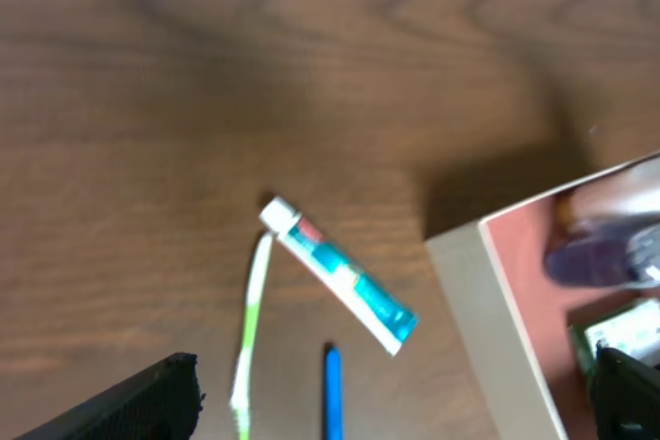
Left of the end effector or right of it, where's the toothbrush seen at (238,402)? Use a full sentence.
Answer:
In the photo, the toothbrush seen at (238,402) is found to the left of the gripper.
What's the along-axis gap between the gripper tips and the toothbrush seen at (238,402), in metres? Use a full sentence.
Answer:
Counting only the direction the gripper points, the toothbrush seen at (238,402) is ahead of the jaw tips by 0.12 m.
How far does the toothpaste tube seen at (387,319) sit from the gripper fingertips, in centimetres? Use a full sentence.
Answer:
The straight-line distance between the gripper tips and the toothpaste tube seen at (387,319) is 22 cm.
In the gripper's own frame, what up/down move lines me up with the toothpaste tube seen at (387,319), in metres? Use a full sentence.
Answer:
The up/down offset of the toothpaste tube seen at (387,319) from the tool axis, in the tool frame, is 0.13 m down.
